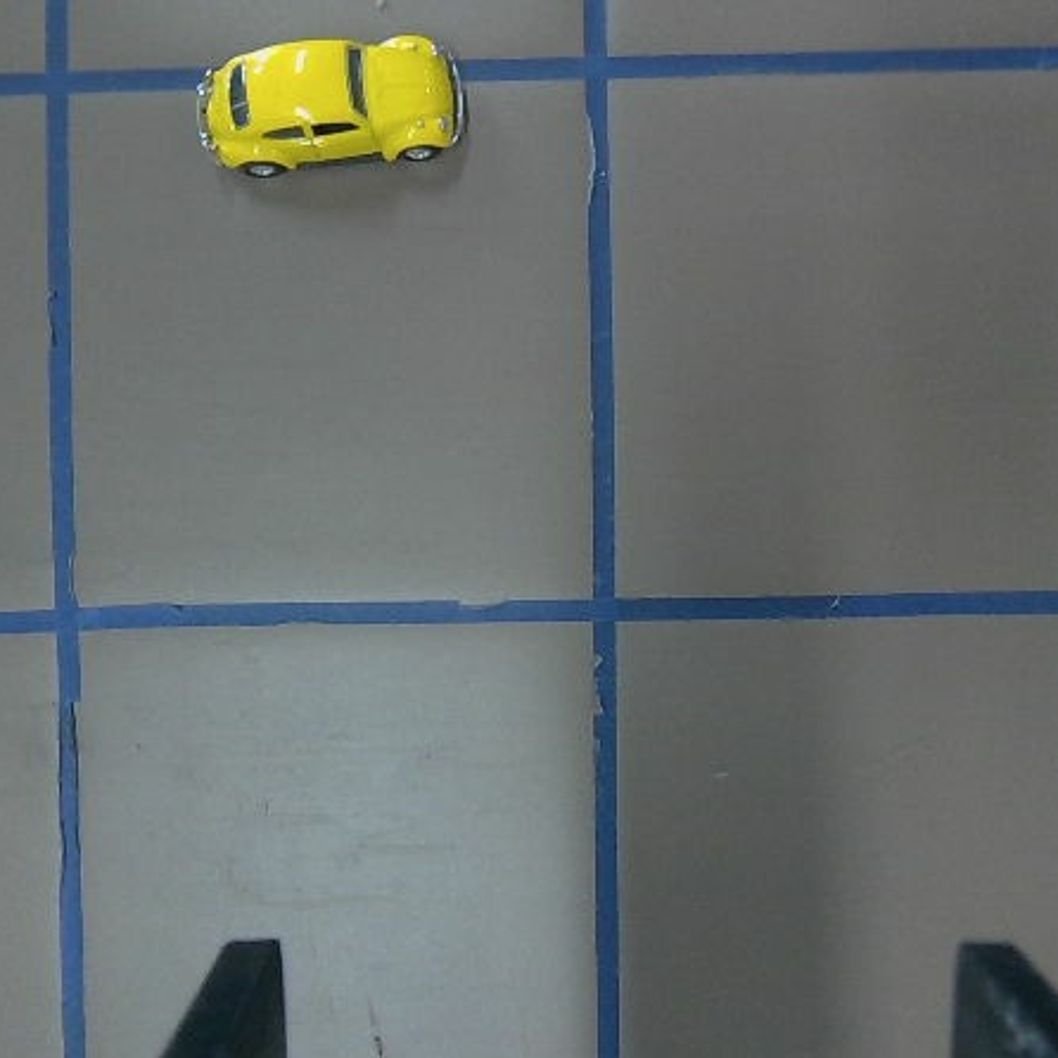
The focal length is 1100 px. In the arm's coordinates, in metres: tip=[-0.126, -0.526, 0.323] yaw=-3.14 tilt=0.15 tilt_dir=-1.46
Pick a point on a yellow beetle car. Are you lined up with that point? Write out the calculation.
Yellow beetle car: at (285, 107)
Spot straight below the gripper: (572, 725)
Offset right in the picture ≈ -0.115 m
Offset up in the picture ≈ 0.259 m
Picture right, in the arm's axes = (cos(yaw), sin(yaw)) = (cos(-3.14), sin(-3.14)) = (-1.000, -0.002)
Picture up, in the arm's axes = (-sin(yaw), cos(yaw)) = (0.002, -1.000)
Move = offset right · picture right + offset up · picture up = -0.115 · (-1.000, -0.002) + 0.259 · (0.002, -1.000) = (0.116, -0.259) m
New position = tip + move = (-0.126, -0.526) + (0.116, -0.259) = (-0.010, -0.785) m
Distance to move = √(0.116² + (-0.259)²) = 0.284 m
Lined up (within 0.02 m)? 0.284 ≥ 0.02, so no
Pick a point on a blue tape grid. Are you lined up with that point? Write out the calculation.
Blue tape grid: at (606, 610)
Spot straight below the gripper: (572, 725)
Offset right in the picture ≈ 0.015 m
Offset up in the picture ≈ 0.051 m
Picture right, in the arm's axes = (cos(yaw), sin(yaw)) = (cos(-3.14), sin(-3.14)) = (-1.000, -0.002)
Picture up, in the arm's axes = (-sin(yaw), cos(yaw)) = (0.002, -1.000)
Move = offset right · picture right + offset up · picture up = 0.015 · (-1.000, -0.002) + 0.051 · (0.002, -1.000) = (-0.015, -0.051) m
New position = tip + move = (-0.126, -0.526) + (-0.015, -0.051) = (-0.141, -0.577) m
Distance to move = √((-0.015)² + (-0.051)²) = 0.053 m
Lined up (within 0.02 m)? 0.053 ≥ 0.02, so no
